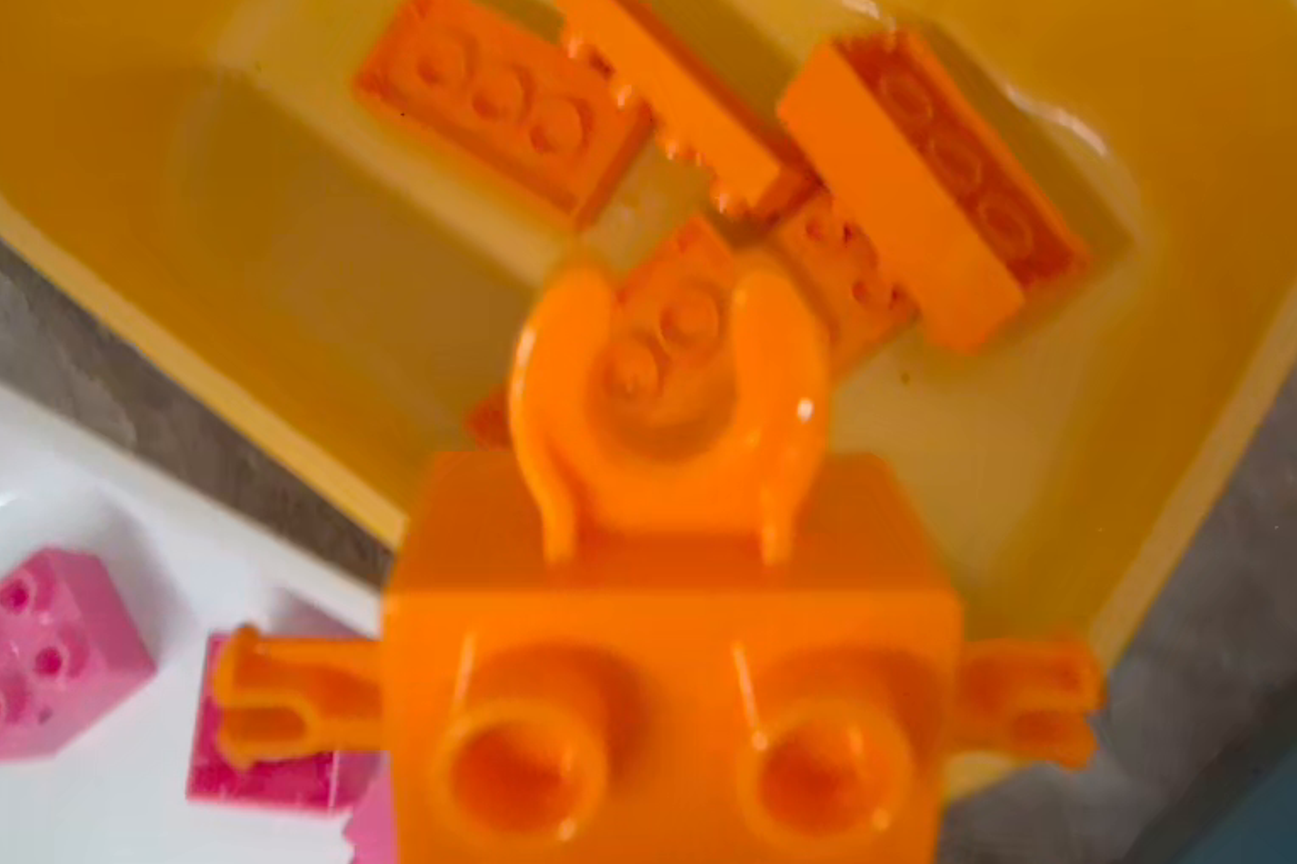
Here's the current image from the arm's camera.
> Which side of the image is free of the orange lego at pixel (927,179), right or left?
left
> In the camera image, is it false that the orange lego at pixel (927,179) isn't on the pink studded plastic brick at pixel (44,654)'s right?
yes
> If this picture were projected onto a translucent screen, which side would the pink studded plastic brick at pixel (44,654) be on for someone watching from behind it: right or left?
right
